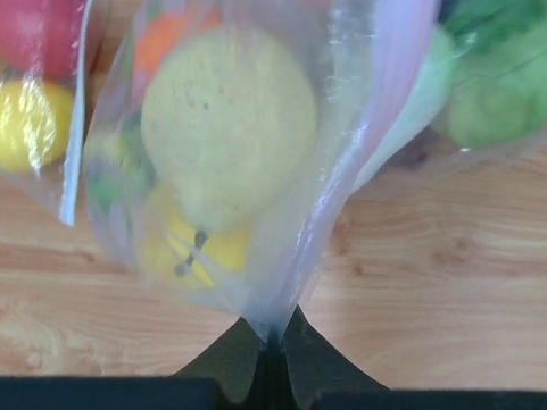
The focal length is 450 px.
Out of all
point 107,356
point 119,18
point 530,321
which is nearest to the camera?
point 530,321

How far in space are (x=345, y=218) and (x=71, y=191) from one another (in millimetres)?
209

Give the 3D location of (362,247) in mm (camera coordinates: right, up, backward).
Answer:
(68, -33, -338)

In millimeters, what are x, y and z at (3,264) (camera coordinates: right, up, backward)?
(-238, -52, -387)

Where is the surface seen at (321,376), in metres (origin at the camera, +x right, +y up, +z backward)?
(0.008, -0.030, -0.075)

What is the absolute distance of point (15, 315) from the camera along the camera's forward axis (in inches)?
14.97

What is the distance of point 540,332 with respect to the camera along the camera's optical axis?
12.26 inches

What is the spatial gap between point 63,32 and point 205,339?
251mm

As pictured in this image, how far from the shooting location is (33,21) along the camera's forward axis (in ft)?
1.052

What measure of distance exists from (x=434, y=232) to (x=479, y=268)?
1.63 inches

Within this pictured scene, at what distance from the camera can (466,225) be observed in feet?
1.076

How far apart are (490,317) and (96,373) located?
31.7 centimetres

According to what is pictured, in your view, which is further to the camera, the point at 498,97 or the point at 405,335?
the point at 405,335

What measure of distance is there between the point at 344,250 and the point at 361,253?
0.043 feet

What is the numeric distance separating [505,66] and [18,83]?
0.325m

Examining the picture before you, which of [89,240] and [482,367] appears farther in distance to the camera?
[89,240]

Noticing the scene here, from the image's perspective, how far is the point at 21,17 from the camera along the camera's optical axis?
321mm

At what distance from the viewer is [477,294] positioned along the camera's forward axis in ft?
1.054

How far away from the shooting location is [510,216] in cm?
32.4

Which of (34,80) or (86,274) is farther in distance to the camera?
(86,274)

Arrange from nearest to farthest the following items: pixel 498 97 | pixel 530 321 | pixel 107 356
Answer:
pixel 498 97 < pixel 530 321 < pixel 107 356

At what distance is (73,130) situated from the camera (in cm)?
33.5

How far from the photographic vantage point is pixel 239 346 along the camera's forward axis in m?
0.089
